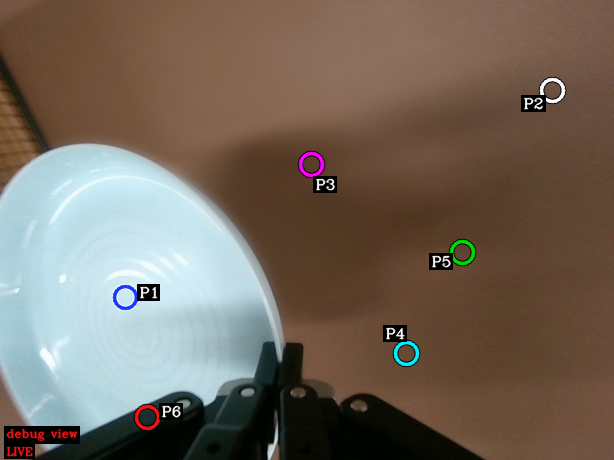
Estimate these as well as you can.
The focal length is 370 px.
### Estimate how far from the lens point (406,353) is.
About 37.9 cm

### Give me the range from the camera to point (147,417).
About 10.5 cm

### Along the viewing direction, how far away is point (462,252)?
About 32.9 cm

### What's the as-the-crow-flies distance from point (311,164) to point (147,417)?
About 26.2 cm

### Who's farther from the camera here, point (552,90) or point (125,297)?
Point (552,90)

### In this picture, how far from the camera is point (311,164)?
About 33.6 cm

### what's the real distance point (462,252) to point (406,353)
About 12.3 cm

